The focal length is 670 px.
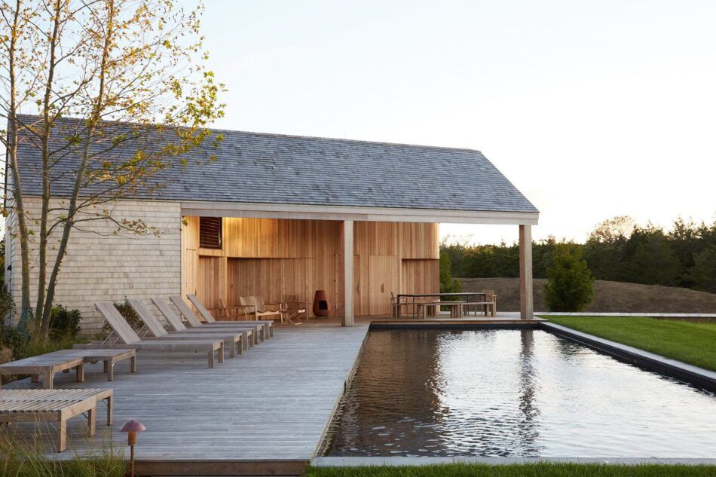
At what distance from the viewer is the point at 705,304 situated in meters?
27.5

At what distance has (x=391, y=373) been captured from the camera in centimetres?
971

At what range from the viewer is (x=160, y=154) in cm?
1190

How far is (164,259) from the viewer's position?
48.5 ft

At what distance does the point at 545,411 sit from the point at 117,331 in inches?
228

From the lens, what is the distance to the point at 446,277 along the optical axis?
1097 inches

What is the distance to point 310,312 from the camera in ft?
64.8

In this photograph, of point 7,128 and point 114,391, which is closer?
point 114,391

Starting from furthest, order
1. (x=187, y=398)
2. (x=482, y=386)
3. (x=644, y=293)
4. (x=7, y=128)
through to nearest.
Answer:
(x=644, y=293) > (x=7, y=128) > (x=482, y=386) > (x=187, y=398)

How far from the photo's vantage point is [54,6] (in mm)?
11555

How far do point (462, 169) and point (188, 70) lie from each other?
969cm

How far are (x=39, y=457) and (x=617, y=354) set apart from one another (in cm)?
975

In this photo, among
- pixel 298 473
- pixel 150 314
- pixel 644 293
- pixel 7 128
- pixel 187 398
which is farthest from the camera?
pixel 644 293

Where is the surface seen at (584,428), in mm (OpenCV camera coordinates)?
(2098, 1759, 6180)

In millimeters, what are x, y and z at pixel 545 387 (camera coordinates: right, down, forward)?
(2366, 1885, 8430)

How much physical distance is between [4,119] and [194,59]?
3.52 metres

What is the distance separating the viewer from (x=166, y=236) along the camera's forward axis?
1480 cm

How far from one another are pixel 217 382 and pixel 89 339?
5.99 metres

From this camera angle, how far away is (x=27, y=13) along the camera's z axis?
11367 millimetres

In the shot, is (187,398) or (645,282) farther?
(645,282)

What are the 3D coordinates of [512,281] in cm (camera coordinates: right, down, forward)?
(759, 210, 3269)

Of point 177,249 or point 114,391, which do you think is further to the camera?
point 177,249

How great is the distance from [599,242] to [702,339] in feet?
104
